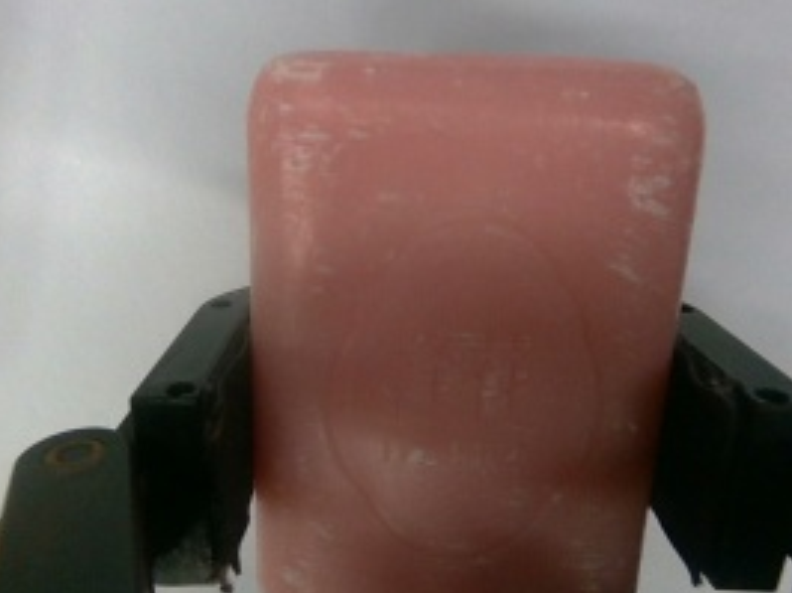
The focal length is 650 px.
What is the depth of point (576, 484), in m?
0.07
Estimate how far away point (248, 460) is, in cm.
7.7
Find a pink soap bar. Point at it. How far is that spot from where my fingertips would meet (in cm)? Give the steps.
Where the fingertips would meet: pixel (428, 344), depth ~ 11.2 cm
Pink soap bar: pixel (471, 180), depth ~ 6.3 cm
Ahead = object depth - fingertip depth = 6.3 - 11.2 = -4.9 cm
Right of the fingertips ~ 0.0 cm
Down from the fingertips ~ -1.9 cm
Total distance = sqrt(ahead**2 + right**2 + down**2) = sqrt((-4.9)**2 + 0.0**2 + (-1.9)**2) = 5.3 cm
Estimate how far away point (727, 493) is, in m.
0.07
